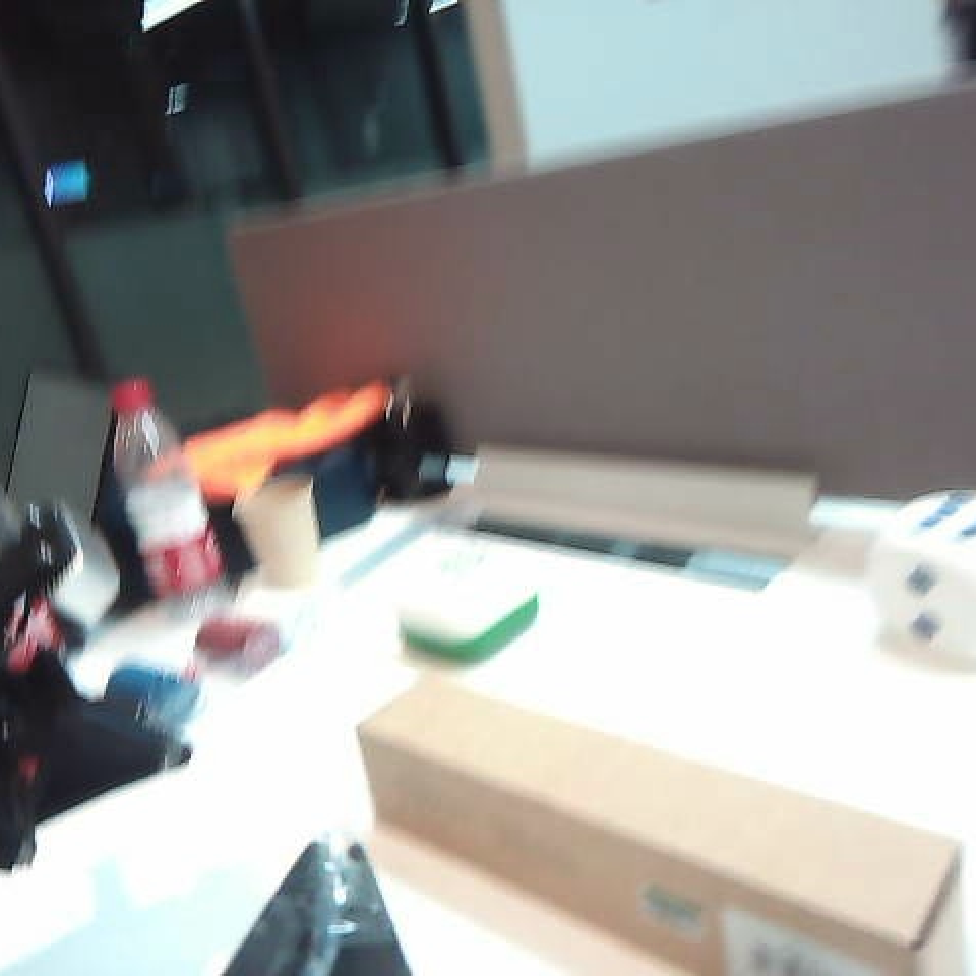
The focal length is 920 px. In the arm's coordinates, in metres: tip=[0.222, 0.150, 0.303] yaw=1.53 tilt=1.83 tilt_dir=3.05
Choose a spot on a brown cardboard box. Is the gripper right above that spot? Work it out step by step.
Brown cardboard box: at (737, 875)
Where the gripper would land: below the picture
Error right in the picture ≈ 0.095 m
Error up in the picture ≈ 0.225 m
Picture right, in the arm's axes = (cos(yaw), sin(yaw)) = (cos(1.53), sin(1.53)) = (0.041, 0.999)
Picture up, in the arm's axes = (-sin(yaw), cos(yaw)) = (-0.999, 0.041)
Move = error right × picture right + error up × picture up = 0.095 × (0.041, 0.999) + 0.225 × (-0.999, 0.041) = (-0.221, 0.104) m
Target = tip + move = (0.222, 0.150) + (-0.221, 0.104) = (0.001, 0.254) m
Distance to move = √((-0.221)² + 0.104²) = 0.244 m
Lined up (within 0.02 m)? 0.244 ≥ 0.02, so no
